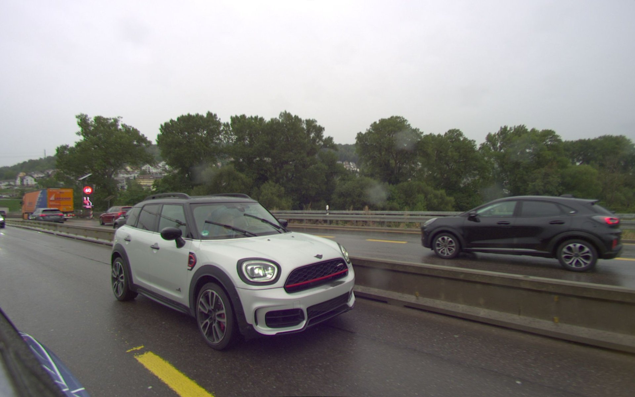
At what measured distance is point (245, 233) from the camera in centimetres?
454

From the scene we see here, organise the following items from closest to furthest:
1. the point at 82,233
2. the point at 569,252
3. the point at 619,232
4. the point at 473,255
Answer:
the point at 619,232, the point at 569,252, the point at 473,255, the point at 82,233

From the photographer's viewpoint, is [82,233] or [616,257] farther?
[82,233]

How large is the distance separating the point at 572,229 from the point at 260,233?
6.27 meters

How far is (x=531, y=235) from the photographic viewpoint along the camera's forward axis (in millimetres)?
7118

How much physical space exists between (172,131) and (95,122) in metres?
17.3

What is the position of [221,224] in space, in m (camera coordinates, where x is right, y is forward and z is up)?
(-1.65, 5.94, -0.47)

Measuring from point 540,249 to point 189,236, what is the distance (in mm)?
7042

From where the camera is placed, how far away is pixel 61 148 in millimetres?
77173

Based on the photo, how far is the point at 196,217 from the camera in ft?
18.6

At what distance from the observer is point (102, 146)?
74768 mm

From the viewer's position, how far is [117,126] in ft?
259

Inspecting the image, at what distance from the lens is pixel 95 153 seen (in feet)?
238

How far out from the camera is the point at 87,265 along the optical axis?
8303mm

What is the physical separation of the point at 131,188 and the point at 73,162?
530 inches

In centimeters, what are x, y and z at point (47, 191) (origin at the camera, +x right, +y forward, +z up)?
(-3059, 3806, 67)

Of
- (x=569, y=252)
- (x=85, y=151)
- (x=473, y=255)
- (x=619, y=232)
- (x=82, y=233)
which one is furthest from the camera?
(x=85, y=151)

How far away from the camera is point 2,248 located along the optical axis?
1233 centimetres

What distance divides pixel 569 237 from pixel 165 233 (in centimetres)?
756

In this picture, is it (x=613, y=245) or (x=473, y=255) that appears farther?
(x=473, y=255)

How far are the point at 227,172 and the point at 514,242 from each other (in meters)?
72.8

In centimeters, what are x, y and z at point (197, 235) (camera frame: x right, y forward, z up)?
(-190, 543, -60)

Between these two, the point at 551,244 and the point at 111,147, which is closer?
the point at 551,244
